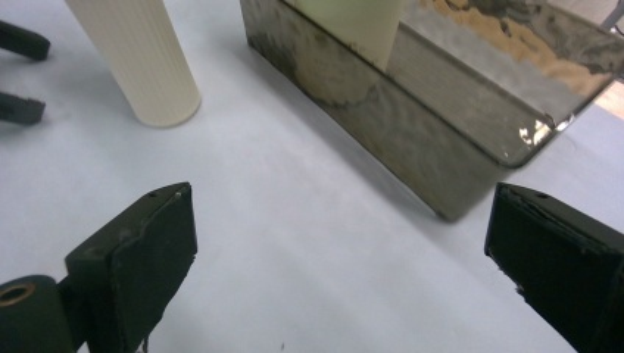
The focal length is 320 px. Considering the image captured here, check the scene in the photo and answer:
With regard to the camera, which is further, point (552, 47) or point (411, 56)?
point (411, 56)

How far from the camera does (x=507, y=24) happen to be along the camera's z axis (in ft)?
0.853

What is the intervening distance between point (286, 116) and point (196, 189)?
9.4cm

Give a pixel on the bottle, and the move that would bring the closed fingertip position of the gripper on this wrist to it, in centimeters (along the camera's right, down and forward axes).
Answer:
(139, 62), offset (-12.2, -8.1, 9.6)

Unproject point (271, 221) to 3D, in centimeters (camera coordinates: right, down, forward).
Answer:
(-2.8, 3.1, 22.2)

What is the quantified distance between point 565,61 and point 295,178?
0.225 metres

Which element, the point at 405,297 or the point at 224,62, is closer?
the point at 405,297

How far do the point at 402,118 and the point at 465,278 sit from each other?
0.110 metres

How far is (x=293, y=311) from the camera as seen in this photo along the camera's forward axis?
0.193 meters

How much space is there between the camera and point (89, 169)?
24.1cm

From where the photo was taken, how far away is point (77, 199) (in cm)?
22.9

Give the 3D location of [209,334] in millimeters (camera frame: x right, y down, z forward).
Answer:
(-59, 92, 185)

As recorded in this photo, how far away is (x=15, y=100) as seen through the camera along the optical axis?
0.239 metres

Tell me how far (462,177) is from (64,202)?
10.54 inches

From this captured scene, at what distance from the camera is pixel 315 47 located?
0.744ft

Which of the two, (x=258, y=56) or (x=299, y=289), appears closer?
(x=299, y=289)

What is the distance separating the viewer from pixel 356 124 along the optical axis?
0.789ft

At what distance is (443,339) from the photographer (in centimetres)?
18.6
